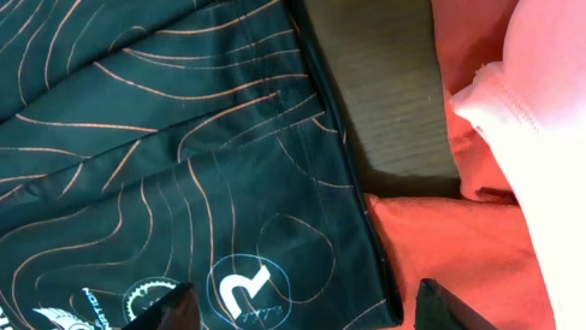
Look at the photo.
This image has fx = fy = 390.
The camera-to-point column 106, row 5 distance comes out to 0.17 meters.
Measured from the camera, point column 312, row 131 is 0.17 meters away.
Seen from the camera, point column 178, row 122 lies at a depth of 0.18 meters.
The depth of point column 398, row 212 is 0.17 meters.
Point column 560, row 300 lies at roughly 0.17 meters from the camera.
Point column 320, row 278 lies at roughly 0.19 meters from the camera.
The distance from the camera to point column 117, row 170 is 0.19 meters.
